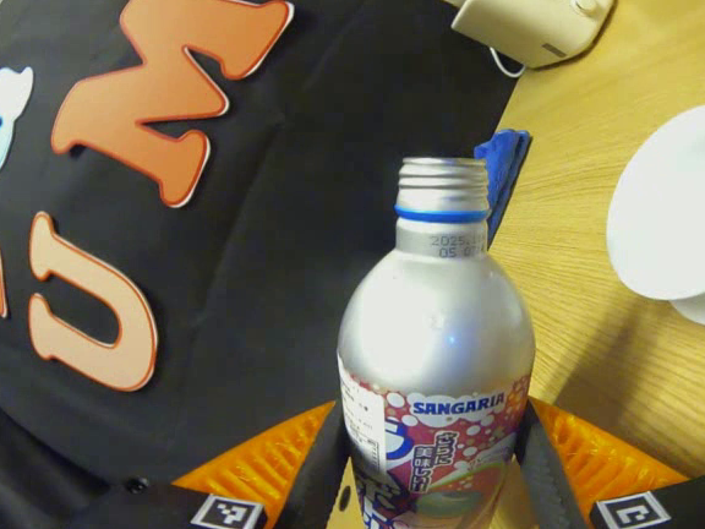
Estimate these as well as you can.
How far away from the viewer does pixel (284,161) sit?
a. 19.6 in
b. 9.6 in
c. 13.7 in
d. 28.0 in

a

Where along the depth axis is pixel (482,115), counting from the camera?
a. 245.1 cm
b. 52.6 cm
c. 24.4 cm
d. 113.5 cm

b

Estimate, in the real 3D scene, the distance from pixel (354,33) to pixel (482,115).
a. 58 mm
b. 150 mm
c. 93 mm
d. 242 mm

d

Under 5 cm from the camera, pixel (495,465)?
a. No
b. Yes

a

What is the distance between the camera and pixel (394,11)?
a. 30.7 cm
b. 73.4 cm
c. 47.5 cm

c

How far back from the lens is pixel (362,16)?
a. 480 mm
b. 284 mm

a

